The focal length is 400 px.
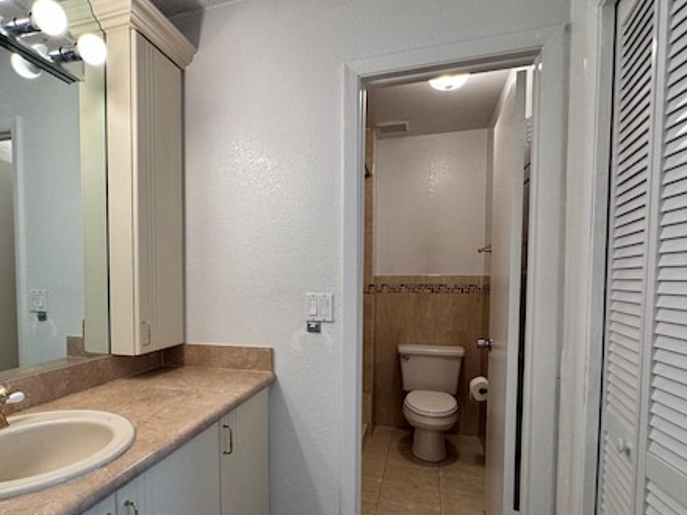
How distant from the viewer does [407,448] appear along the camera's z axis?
9.14ft

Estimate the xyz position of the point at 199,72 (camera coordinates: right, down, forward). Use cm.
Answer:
(-63, -78, 172)

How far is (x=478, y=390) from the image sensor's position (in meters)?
2.30

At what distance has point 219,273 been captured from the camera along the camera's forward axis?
5.39ft

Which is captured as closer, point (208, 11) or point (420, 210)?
point (208, 11)

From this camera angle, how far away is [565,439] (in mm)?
1288

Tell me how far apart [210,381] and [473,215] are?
246 centimetres

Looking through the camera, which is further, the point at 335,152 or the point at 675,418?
the point at 335,152

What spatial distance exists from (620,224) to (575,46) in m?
0.64

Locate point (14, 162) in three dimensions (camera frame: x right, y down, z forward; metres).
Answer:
(-1.04, -0.30, 1.16)

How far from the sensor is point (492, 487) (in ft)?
5.84

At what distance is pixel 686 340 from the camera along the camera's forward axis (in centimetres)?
77

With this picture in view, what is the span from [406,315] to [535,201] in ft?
6.31

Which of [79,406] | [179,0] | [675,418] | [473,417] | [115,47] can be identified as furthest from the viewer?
[473,417]

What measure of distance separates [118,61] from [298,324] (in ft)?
3.84

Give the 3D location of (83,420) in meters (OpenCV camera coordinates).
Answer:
(-0.72, 0.45, 0.97)

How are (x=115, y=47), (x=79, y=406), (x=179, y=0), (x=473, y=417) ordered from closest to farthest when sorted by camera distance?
(x=79, y=406), (x=115, y=47), (x=179, y=0), (x=473, y=417)

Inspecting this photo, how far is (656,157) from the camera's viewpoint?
903 mm

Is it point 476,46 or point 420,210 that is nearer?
point 476,46

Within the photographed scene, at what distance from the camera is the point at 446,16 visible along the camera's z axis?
1.57 meters

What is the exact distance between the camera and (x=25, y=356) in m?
1.13

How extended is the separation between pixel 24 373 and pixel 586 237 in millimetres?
1697

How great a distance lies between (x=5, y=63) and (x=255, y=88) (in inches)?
33.2
